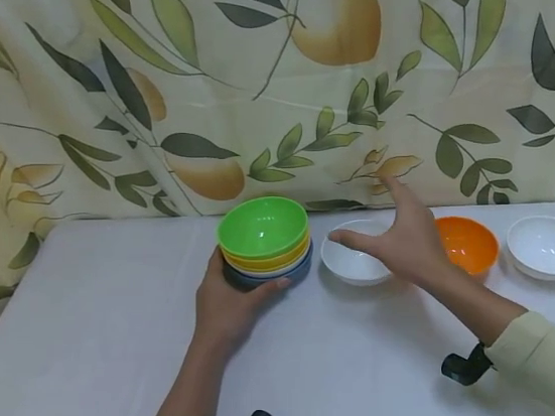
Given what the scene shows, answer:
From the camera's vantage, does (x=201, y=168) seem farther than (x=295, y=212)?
Yes

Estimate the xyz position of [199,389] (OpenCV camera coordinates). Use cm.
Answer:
(-7.8, 21.2, 54.2)

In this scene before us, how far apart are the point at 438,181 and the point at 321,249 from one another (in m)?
0.207

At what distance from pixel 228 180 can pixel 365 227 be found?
0.203m

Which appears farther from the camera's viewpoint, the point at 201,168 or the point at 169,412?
the point at 201,168

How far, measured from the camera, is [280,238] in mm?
637

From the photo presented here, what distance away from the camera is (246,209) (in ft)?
2.074

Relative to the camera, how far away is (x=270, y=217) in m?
0.646

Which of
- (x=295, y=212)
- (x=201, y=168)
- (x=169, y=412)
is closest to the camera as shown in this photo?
(x=169, y=412)

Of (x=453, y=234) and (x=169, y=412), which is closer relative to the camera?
(x=169, y=412)

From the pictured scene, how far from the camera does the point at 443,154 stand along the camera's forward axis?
0.642 meters

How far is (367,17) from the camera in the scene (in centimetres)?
52.0

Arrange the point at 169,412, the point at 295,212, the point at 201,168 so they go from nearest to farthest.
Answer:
the point at 169,412 → the point at 295,212 → the point at 201,168

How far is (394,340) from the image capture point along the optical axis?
0.580m

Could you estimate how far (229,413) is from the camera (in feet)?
1.789

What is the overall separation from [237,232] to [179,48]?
24.3 cm

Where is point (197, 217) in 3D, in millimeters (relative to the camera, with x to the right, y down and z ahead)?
(-119, 17, 803)

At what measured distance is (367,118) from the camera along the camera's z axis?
0.603 metres

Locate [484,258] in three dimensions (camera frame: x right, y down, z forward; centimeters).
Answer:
(27.8, 7.8, 61.5)

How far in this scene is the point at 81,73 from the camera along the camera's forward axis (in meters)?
0.632

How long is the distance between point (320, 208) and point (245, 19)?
1.049ft

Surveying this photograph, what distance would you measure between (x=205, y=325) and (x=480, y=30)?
475 millimetres

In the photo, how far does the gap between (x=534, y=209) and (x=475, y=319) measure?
0.369 meters
